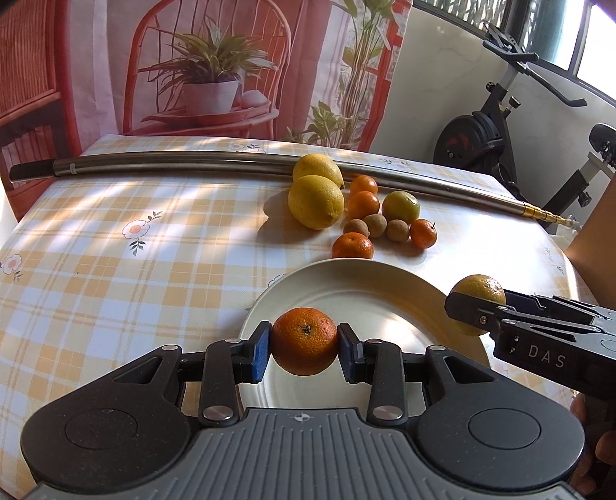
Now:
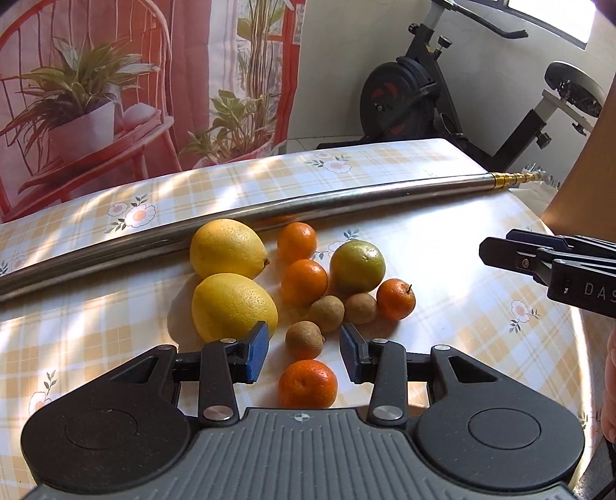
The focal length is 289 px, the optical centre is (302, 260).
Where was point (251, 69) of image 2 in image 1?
[348, 92]
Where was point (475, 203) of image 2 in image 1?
[505, 219]
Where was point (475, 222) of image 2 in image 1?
[500, 228]
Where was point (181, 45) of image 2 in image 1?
[298, 56]
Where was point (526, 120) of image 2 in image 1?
[571, 180]
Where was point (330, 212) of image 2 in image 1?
[389, 183]
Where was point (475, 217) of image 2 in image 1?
[501, 225]
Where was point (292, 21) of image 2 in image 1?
[388, 59]
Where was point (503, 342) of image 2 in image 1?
hidden
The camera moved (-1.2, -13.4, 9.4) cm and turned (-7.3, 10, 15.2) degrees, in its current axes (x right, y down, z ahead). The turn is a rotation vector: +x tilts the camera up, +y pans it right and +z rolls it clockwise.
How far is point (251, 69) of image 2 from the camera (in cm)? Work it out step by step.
Same point in image 1: (348, 92)
Lens distortion: too large to triangulate
Estimated depth ≈ 66.5 cm
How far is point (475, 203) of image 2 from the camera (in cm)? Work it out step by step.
Same point in image 1: (505, 219)
Lens distortion: too large to triangulate
Estimated depth ≈ 38.2 cm
